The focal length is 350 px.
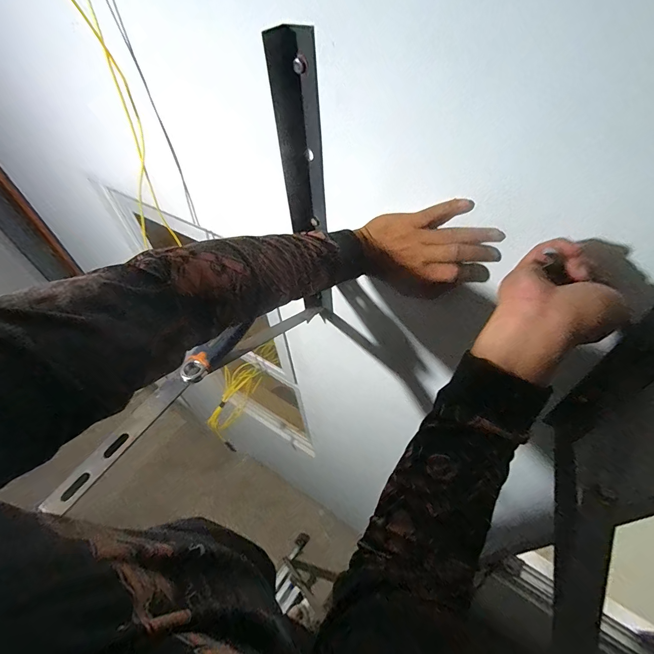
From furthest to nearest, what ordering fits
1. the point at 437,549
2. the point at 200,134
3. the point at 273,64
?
the point at 200,134, the point at 273,64, the point at 437,549

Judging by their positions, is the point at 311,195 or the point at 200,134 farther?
the point at 200,134

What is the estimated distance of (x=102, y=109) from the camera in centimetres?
50.3

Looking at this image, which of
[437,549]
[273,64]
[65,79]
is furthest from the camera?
[65,79]

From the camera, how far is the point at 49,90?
1.382 feet

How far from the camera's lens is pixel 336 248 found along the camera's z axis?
420mm

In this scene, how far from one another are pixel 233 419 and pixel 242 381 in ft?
0.662

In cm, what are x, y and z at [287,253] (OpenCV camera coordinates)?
(-4.3, -8.0, 38.3)

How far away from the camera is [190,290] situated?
0.296m

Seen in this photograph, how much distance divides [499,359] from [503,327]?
2.7 cm

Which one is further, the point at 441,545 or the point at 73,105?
the point at 73,105

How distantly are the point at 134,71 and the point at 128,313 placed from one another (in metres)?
0.500

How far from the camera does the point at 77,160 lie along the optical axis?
52.0 cm

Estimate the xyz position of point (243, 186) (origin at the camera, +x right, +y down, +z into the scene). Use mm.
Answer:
(-189, -320, 801)

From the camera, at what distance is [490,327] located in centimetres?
30.0

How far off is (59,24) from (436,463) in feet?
1.996

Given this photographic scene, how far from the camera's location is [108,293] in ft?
0.839

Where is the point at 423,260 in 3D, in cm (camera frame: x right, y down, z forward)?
(11.5, -7.9, 41.9)

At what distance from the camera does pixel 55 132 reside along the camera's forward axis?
18.40 inches

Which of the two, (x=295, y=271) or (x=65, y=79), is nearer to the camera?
(x=295, y=271)

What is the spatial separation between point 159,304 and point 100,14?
476 millimetres

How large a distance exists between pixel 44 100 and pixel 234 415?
1.013 metres

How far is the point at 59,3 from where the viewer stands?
0.389 meters
